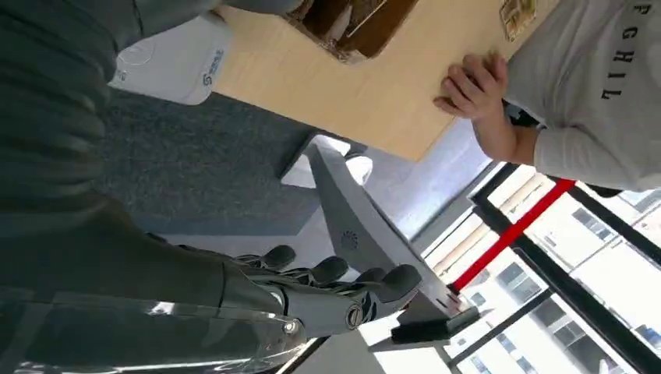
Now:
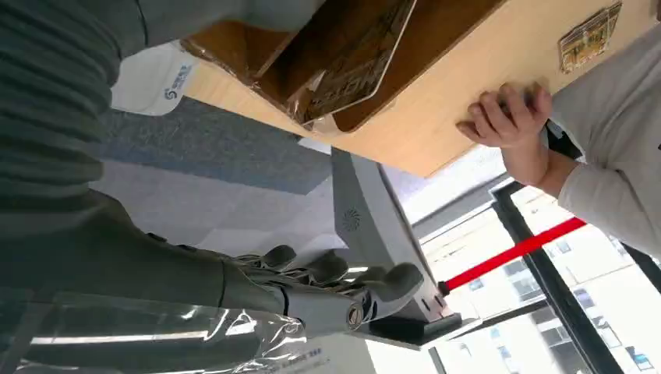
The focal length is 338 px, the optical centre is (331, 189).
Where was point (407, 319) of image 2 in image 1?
[427, 321]
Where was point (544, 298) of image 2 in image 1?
[545, 287]
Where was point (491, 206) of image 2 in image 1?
[473, 212]
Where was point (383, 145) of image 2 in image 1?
[377, 128]
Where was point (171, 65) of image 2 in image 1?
[210, 45]
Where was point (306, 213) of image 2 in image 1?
[300, 254]
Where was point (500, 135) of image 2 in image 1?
[473, 102]
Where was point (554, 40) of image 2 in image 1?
[496, 11]
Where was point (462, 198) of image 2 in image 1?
[444, 210]
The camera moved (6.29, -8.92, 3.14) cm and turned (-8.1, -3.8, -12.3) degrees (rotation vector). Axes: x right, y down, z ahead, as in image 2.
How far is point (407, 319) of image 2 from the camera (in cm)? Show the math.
In image 1: (427, 321)
Lens distortion: small
With the camera's turn undone = (427, 321) rotated by (8.1, 3.8, 12.3) degrees = (422, 290)
Parallax in y = 290 − 319 = -29 px
Pixels from centre = 290 − 189 = 101 px
Depth = (focal length × move down − pixels from centre × move ahead) ÷ parallax = (338 × (-8.92) − 101 × 3.14) ÷ (-29) = (-3014.96 − 317.14) ÷ (-29) = -3332.1 ÷ (-29) = 114.9 cm
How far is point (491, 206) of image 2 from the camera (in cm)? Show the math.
In image 1: (473, 212)
Lens distortion: small
With the camera's turn undone = (473, 212) rotated by (8.1, 3.8, 12.3) degrees = (496, 197)
Parallax in y = 197 − 206 = -9 px, too small to triangulate
Depth by eye ≈ 332.5 cm
